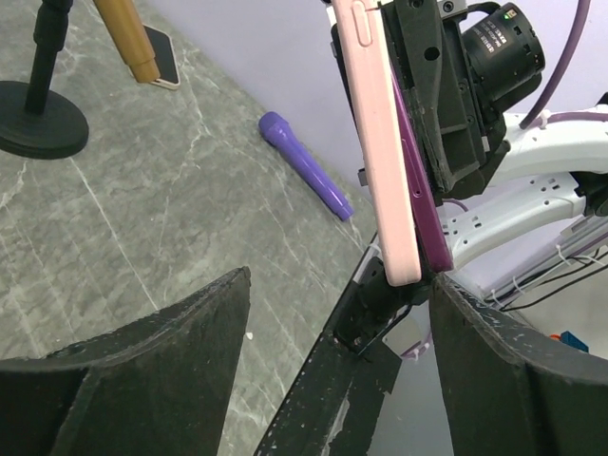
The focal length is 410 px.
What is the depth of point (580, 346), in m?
0.898
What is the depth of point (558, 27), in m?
0.642
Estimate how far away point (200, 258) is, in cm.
49.8
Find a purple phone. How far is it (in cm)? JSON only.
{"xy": [426, 216], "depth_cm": 14.1}
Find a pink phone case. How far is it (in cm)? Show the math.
Pixel: (361, 30)
Edge pixels: (361, 144), (399, 136)
Size in the image = sqrt((399 - 361)**2 + (144 - 136)**2) = 39 px
Actual size ~ 1.1 cm
Distance from the camera = focal length * actual size / size in the image = 410 * 1.1 / 39 = 11.6 cm
